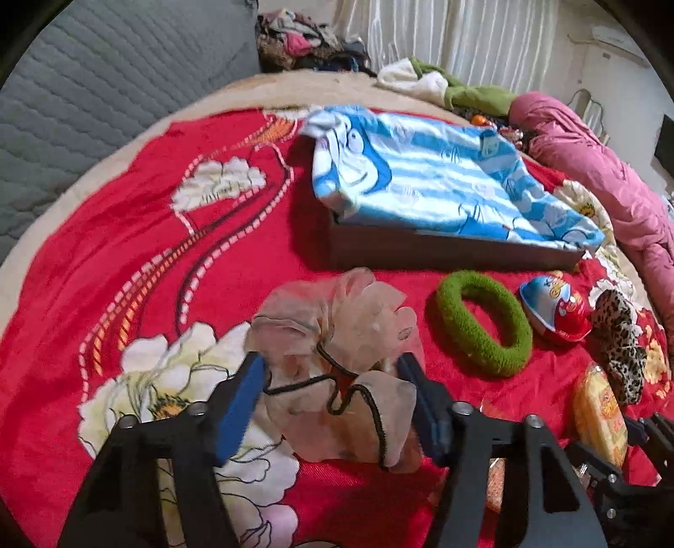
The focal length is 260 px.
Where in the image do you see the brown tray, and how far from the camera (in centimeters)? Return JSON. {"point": [442, 255], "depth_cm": 17.9}
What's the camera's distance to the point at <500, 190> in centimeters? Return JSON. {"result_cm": 29.8}
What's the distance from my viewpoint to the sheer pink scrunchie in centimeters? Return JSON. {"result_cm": 9.7}
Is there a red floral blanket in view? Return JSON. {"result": true}
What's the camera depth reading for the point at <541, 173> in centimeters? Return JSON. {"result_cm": 32.0}
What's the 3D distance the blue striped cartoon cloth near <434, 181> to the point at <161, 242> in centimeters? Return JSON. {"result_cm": 28.7}
